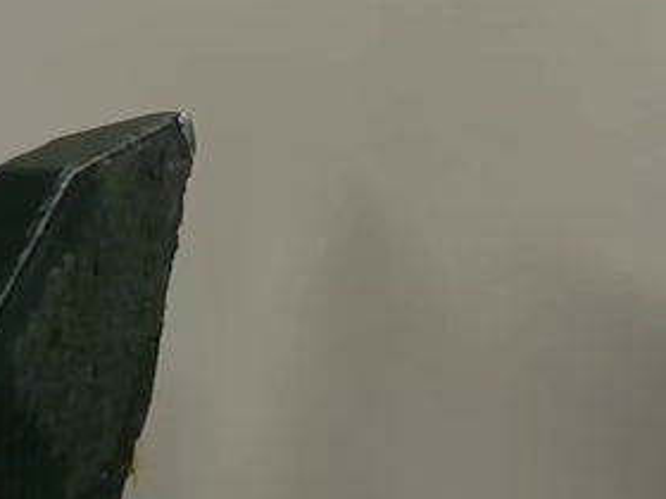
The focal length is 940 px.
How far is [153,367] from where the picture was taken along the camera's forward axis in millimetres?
90

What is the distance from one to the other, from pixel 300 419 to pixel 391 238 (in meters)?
0.028

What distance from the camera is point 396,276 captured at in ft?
0.437

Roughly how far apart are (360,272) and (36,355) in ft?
0.235

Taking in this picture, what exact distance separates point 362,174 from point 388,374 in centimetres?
3.1

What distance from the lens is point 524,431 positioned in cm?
11.6

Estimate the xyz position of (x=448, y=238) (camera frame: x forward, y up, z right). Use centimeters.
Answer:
(13.3, 0.2, 1.7)

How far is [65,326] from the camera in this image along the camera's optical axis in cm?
7.1

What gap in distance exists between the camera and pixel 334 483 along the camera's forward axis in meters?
0.119

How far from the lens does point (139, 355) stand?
0.282ft

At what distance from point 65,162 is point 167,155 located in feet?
0.065

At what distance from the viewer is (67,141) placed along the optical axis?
0.274 feet

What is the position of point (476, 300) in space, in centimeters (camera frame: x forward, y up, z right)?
(12.9, -0.7, 2.0)

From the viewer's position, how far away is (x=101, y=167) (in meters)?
0.078

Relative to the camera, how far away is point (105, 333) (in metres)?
0.078

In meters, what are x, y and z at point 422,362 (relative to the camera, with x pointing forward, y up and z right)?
(0.126, -0.015, 0.012)
